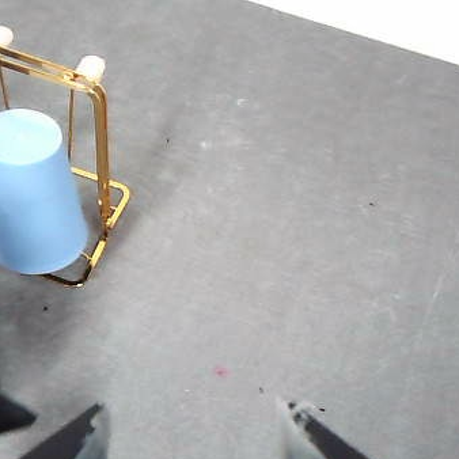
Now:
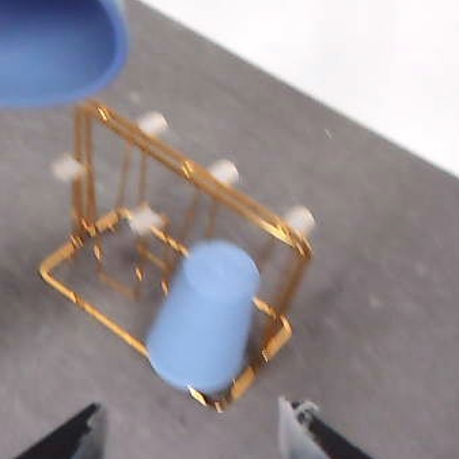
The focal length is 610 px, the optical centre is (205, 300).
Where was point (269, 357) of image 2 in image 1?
[114, 224]
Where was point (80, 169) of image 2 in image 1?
out of view
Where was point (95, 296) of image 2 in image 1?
out of view
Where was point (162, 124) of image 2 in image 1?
out of view
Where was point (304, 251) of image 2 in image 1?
[101, 96]
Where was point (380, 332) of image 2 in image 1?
[217, 171]
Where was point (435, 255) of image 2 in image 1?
[251, 86]
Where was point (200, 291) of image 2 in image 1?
[7, 164]
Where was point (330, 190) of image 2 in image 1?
[134, 46]
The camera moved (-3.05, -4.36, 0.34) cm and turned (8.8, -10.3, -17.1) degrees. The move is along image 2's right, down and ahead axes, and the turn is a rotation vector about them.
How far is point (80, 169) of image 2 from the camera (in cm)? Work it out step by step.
In image 1: out of view, so can't triangulate
Estimated depth ≈ 49.1 cm
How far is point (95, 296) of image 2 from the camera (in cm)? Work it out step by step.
In image 1: out of view, so can't triangulate
Estimated depth ≈ 58.9 cm
